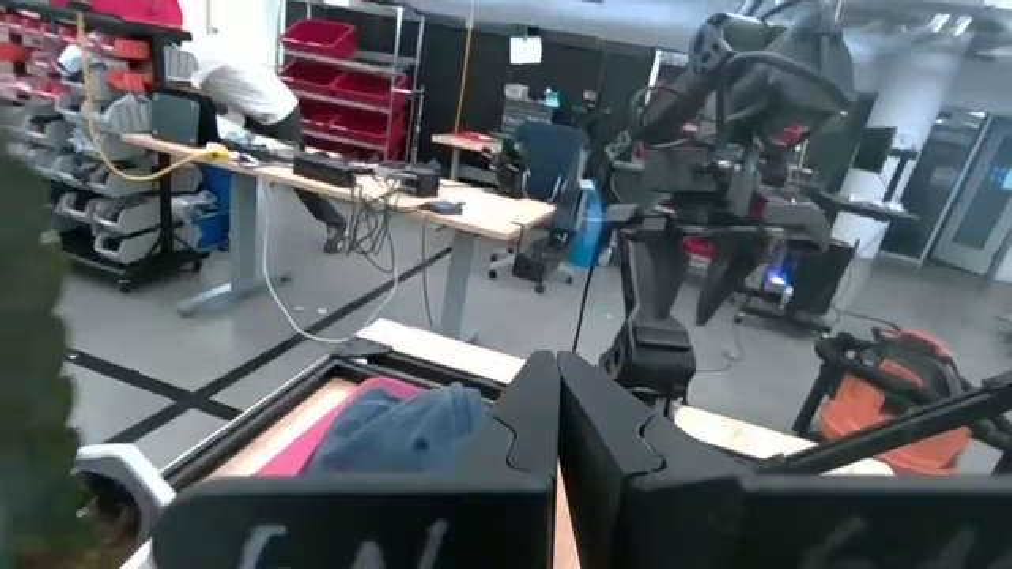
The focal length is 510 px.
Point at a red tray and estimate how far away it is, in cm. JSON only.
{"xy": [318, 37], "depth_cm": 478.2}
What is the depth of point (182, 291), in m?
2.775
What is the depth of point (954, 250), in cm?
429.8
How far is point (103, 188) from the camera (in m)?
2.485
